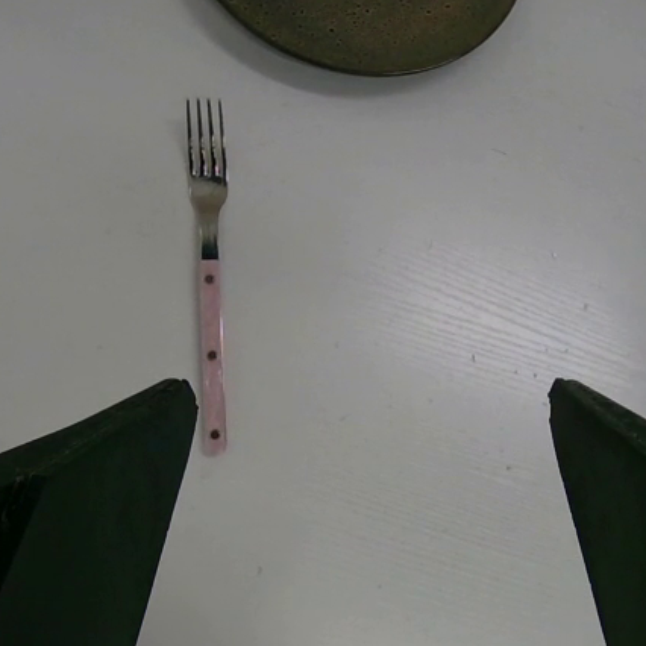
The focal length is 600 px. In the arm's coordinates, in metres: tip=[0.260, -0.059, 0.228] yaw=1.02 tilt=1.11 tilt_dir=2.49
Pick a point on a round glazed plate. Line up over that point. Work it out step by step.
Round glazed plate: at (354, 14)
Going straight down, the gripper lands at: (317, 428)
Gap right in the picture ≈ 0.018 m
Gap up in the picture ≈ 0.278 m
Picture right, in the arm's axes = (cos(yaw), sin(yaw)) = (cos(1.02), sin(1.02)) = (0.523, 0.852)
Picture up, in the arm's axes = (-sin(yaw), cos(yaw)) = (-0.852, 0.523)
Move = gap right × picture right + gap up × picture up = 0.018 × (0.523, 0.852) + 0.278 × (-0.852, 0.523) = (-0.227, 0.161) m
Target = tip + move = (0.260, -0.059) + (-0.227, 0.161) = (0.033, 0.102) m
Distance to move = √((-0.227)² + 0.161²) = 0.278 m
Lined up to begin with (within 0.02 m)? 0.278 ≥ 0.02, so no
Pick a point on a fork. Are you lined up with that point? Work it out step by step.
Fork: at (205, 152)
Going straight down, the gripper lands at: (317, 428)
Gap right in the picture ≈ -0.075 m
Gap up in the picture ≈ 0.171 m
Picture right, in the arm's axes = (cos(yaw), sin(yaw)) = (cos(1.02), sin(1.02)) = (0.523, 0.852)
Picture up, in the arm's axes = (-sin(yaw), cos(yaw)) = (-0.852, 0.523)
Move = gap right × picture right + gap up × picture up = -0.075 × (0.523, 0.852) + 0.171 × (-0.852, 0.523) = (-0.185, 0.026) m
Target = tip + move = (0.260, -0.059) + (-0.185, 0.026) = (0.075, -0.033) m
Distance to move = √((-0.185)² + 0.026²) = 0.187 m
Lined up (within 0.02 m)? 0.187 ≥ 0.02, so no
